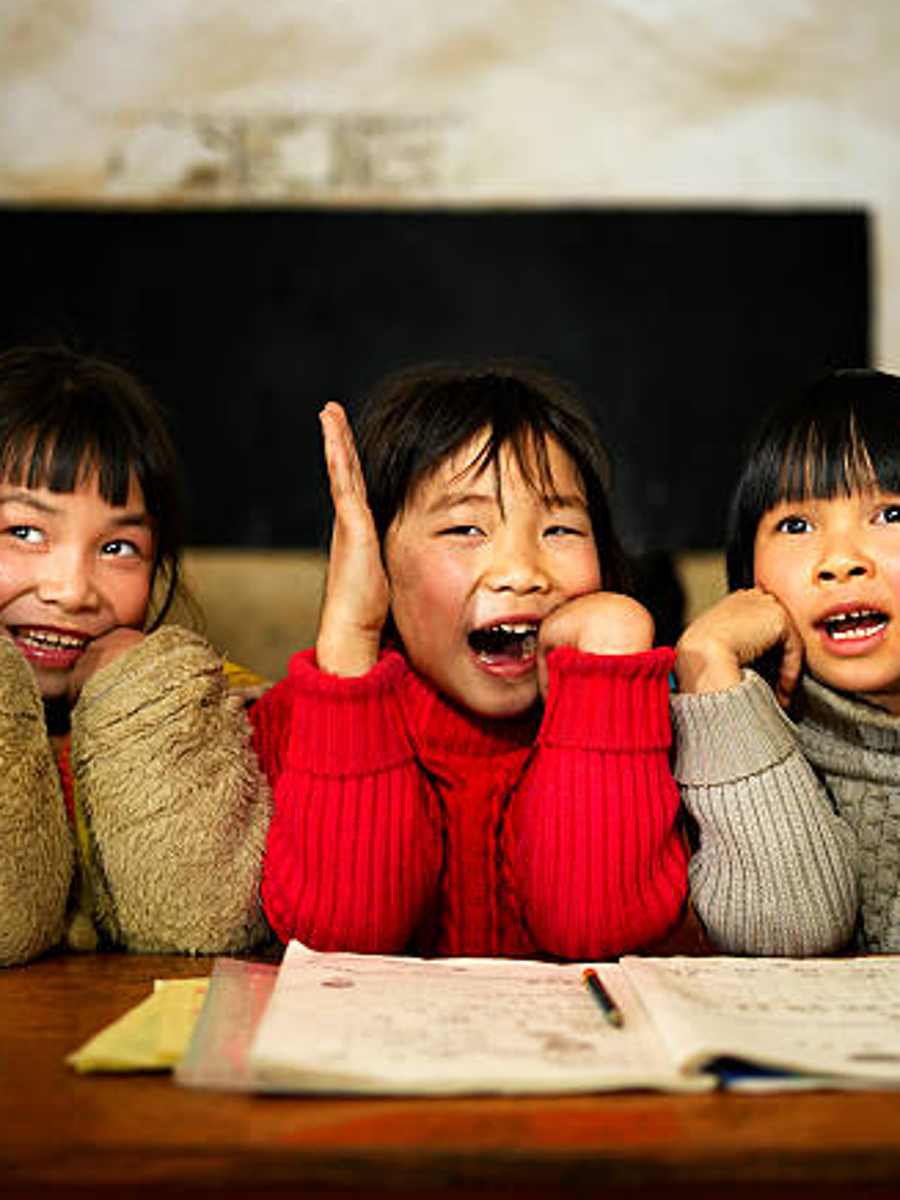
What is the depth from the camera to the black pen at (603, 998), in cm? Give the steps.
Edge pixels: (585, 968), (622, 1028)
Real size across the line of sight ≈ 4.1 cm
Size in pixels = √((622 - 585)² + (1028 - 968)²) = 70 px
Focal length ≈ 1380 px
Distance = focal length · real size / size in pixels = 1380 · 4.1 / 70 = 80.8 cm
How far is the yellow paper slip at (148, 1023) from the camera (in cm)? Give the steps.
Edge pixels: (93, 1074), (206, 977)
Real size across the line of sight ≈ 8.0 cm
Size in pixels = √((206 - 93)² + (1074 - 977)²) = 149 px
Distance = focal length · real size / size in pixels = 1380 · 8.0 / 149 = 74.1 cm
